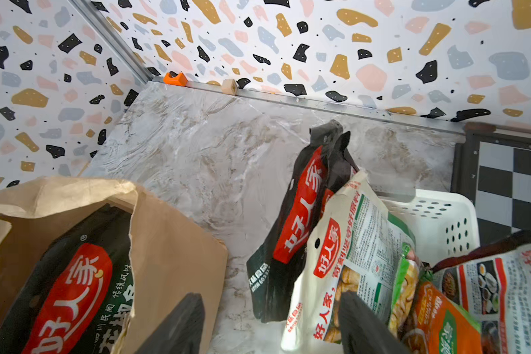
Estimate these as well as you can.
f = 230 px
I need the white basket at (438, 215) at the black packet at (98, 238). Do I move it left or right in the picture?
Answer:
Left
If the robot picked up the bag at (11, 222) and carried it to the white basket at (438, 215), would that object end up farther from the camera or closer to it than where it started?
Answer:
Farther
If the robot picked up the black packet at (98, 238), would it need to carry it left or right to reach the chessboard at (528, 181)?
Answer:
Right
